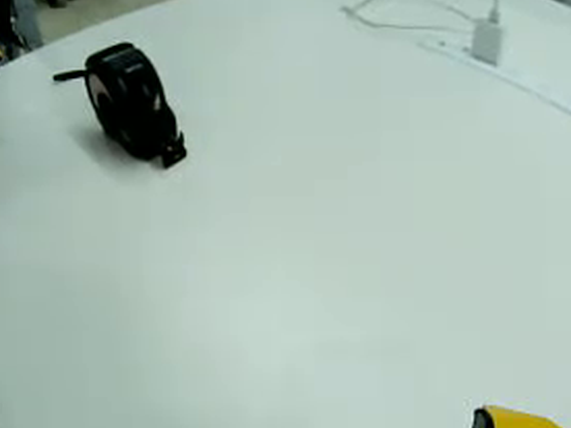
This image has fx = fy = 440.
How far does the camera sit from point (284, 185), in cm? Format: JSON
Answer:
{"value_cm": 30.6}
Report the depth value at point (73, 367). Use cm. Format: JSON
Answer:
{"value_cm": 20.5}
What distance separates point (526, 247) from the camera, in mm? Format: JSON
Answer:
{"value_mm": 260}
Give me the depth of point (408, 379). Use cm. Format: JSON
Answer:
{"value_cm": 20.4}
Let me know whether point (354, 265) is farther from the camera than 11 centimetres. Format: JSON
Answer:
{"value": true}
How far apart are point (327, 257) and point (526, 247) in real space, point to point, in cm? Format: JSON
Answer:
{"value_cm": 13.6}
